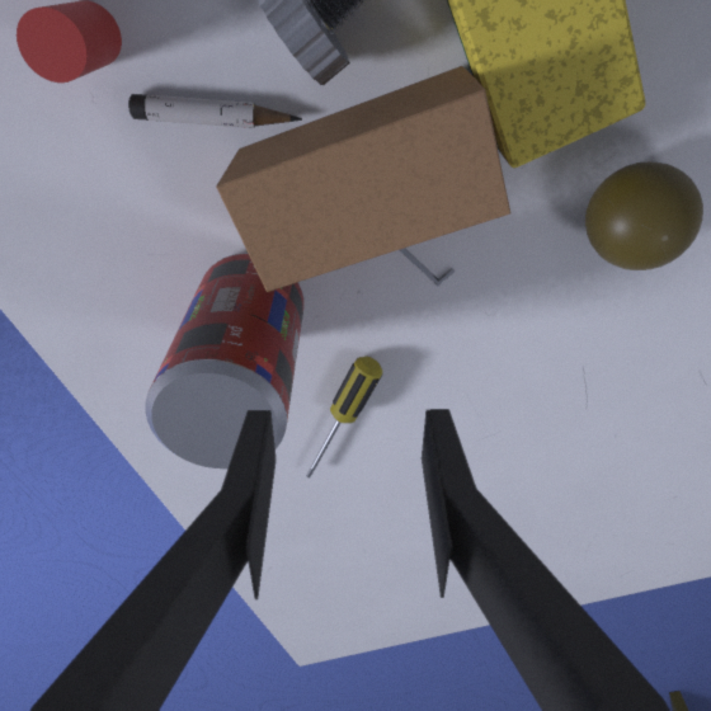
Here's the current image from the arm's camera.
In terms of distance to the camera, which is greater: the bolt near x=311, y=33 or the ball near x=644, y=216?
ball
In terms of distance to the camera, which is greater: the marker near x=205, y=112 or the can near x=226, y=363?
marker
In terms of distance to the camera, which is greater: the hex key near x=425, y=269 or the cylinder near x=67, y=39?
hex key
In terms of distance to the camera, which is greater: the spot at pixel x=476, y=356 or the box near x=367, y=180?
spot at pixel x=476, y=356
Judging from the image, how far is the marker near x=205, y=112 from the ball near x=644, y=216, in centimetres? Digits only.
22.6
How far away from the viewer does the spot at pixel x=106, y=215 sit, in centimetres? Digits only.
34.6
